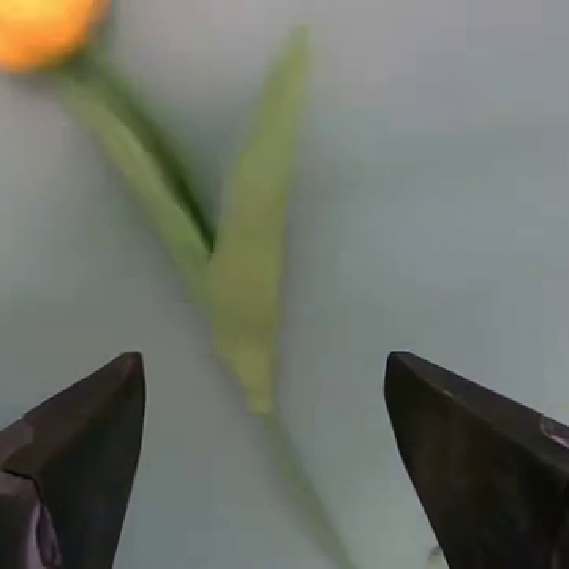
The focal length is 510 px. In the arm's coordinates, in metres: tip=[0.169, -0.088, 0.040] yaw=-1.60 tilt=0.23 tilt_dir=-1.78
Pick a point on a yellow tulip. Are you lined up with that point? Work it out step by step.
Yellow tulip: at (11, 24)
Spot straight below the gripper: (218, 296)
Error right in the image ≈ -0.047 m
Error up in the image ≈ 0.071 m
Image right, in the arm's axes = (cos(yaw), sin(yaw)) = (cos(-1.60), sin(-1.60)) = (-0.029, -1.000)
Image up, in the arm's axes = (-sin(yaw), cos(yaw)) = (1.000, -0.029)
Move = error right × image right + error up × image up = -0.047 × (-0.029, -1.000) + 0.071 × (1.000, -0.029) = (0.072, 0.045) m
Target = tip + move = (0.169, -0.088) + (0.072, 0.045) = (0.241, -0.043) m
Length of the move = √(0.072² + 0.045²) = 0.085 m
Lined up (within 0.02 m)? 0.085 ≥ 0.02, so no
